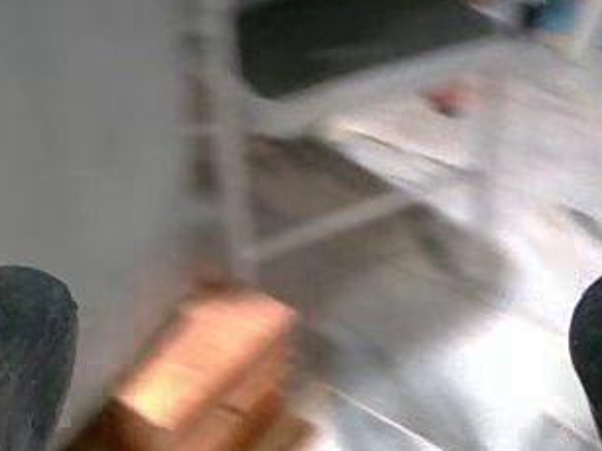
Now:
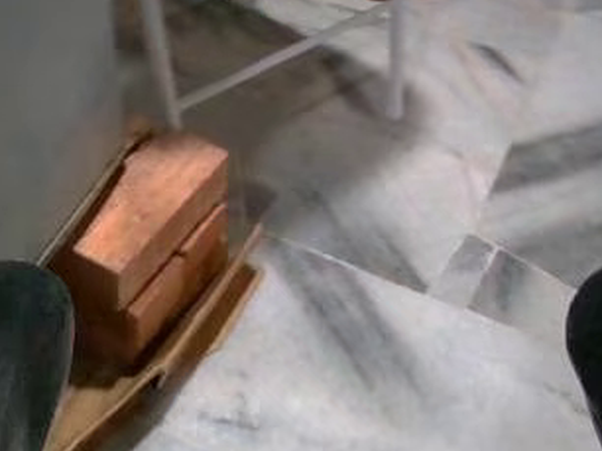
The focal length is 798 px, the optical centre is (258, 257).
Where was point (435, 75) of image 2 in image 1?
[523, 238]
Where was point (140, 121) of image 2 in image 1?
[204, 268]
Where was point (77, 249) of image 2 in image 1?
[121, 397]
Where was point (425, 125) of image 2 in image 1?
[509, 289]
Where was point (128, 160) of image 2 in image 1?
[184, 308]
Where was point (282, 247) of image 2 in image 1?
[342, 404]
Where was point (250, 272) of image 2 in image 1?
[305, 429]
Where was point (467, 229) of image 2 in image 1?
[544, 407]
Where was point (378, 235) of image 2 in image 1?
[446, 403]
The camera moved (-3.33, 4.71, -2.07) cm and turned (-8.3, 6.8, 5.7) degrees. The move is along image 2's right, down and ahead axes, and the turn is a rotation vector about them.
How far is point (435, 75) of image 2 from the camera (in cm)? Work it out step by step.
Same point in image 1: (523, 238)
Lens distortion: small
With the camera's turn undone = (523, 238) rotated by (8.3, -6.8, -5.7) degrees = (416, 102)
Disparity in y = 102 - 75 = 27 px
Pixels from centre = 102 - 257 = -155 px
Depth = (focal length · move down - pixels from centre · move ahead) / disparity = (798 · 4.71 - (-155) · (-2.07)) / 27 = (3758.58 - 320.85) / 27 = 3437.73 / 27 = 127.3 cm
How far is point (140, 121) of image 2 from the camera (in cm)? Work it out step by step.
Same point in image 1: (204, 268)
Lens distortion: small
With the camera's turn undone = (204, 268) rotated by (8.3, -6.8, -5.7) degrees = (102, 161)
Disparity in y = 161 - 121 = 40 px
Pixels from centre = 161 - 257 = -96 px
Depth = (focal length · move down - pixels from centre · move ahead) / disparity = (798 · 4.71 - (-96) · (-2.07)) / 40 = (3758.58 - 198.72) / 40 = 3559.86 / 40 = 89.0 cm
